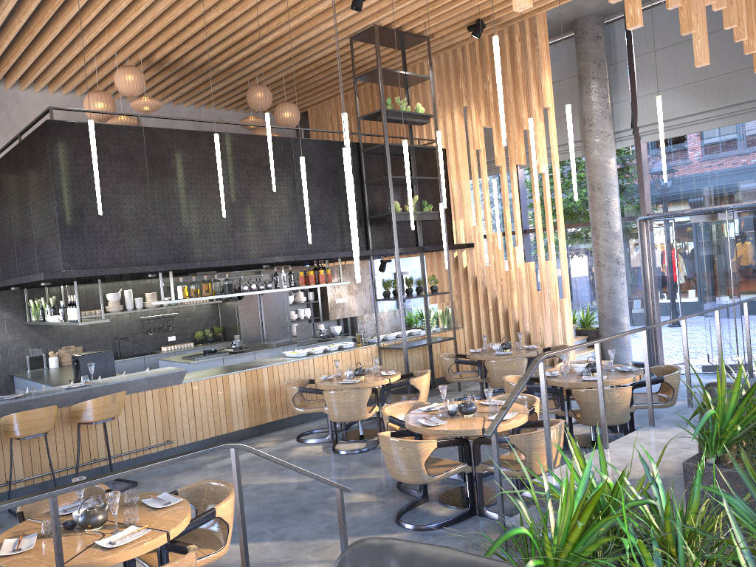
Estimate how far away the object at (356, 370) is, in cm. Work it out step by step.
Endpoints: (346, 371), (373, 370)
Actual size ≈ 35.3 cm
Size in pixels = √((373 - 346)² + (371 - 370)²) = 27 px
Focal length ≈ 650 px
Distance from the camera = focal length × actual size / size in pixels = 650 × 35.3 / 27 = 849.8 cm
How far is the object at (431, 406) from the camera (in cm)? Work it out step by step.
Endpoints: (418, 408), (445, 406)
Actual size ≈ 25.4 cm
Size in pixels = √((445 - 418)² + (408 - 406)²) = 27 px
Distance from the camera = focal length × actual size / size in pixels = 650 × 25.4 / 27 = 611.5 cm
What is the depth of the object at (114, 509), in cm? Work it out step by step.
Endpoints: (114, 490), (114, 533)
Actual size ≈ 24.1 cm
Size in pixels = 533 - 490 = 43 px
Distance from the camera = focal length × actual size / size in pixels = 650 × 24.1 / 43 = 364.3 cm
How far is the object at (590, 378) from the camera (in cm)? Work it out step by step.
Endpoints: (577, 378), (607, 378)
Actual size ≈ 31.1 cm
Size in pixels = 607 - 577 = 30 px
Distance from the camera = focal length × actual size / size in pixels = 650 × 31.1 / 30 = 673.8 cm
